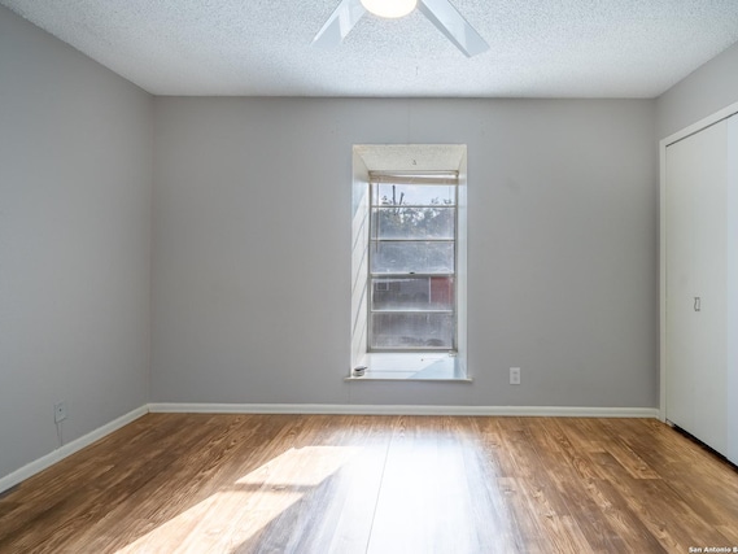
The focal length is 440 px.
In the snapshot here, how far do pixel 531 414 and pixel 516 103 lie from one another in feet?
7.86

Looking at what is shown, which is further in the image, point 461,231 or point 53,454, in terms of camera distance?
point 461,231

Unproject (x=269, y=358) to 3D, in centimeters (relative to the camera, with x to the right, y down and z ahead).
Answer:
(-77, 63, 346)

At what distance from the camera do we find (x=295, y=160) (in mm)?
3463

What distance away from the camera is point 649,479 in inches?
90.6

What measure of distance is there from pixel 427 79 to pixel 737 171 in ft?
6.47

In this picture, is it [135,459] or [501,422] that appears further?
[501,422]

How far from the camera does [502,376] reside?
3356mm

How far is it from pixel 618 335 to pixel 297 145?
2857mm

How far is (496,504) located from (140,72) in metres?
3.45

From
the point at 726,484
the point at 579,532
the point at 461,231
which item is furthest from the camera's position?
the point at 461,231

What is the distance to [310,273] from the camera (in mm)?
3449

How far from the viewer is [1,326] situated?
7.55 feet

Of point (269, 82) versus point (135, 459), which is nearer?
point (135, 459)

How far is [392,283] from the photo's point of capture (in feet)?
13.7

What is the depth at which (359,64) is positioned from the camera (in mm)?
2879

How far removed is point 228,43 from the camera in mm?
2666

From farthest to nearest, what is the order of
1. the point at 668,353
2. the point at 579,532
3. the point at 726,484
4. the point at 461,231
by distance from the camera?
the point at 461,231 → the point at 668,353 → the point at 726,484 → the point at 579,532

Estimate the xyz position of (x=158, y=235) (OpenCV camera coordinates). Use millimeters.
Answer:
(-1632, -323, 3505)

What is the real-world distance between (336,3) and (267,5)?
1.14 ft

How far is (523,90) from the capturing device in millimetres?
3227

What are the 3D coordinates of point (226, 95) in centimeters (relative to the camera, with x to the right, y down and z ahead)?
(-110, -141, 347)

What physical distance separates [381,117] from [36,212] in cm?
232
